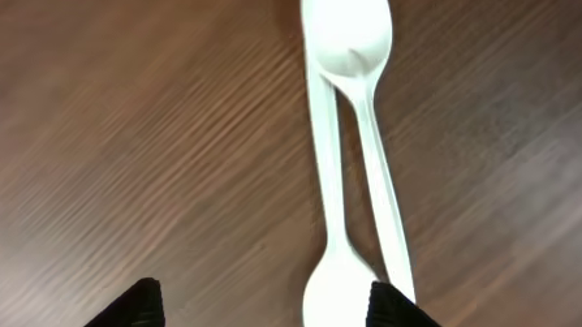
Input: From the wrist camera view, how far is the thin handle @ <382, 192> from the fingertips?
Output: approx. 4.4 inches
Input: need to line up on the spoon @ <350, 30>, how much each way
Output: right by 1.4 inches, then up by 1.6 inches
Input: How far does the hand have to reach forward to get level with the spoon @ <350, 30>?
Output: approx. 4.4 inches
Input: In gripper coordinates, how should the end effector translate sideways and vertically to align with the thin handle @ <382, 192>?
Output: right by 2.1 inches, then down by 1.1 inches
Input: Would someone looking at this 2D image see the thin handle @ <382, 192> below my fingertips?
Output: no
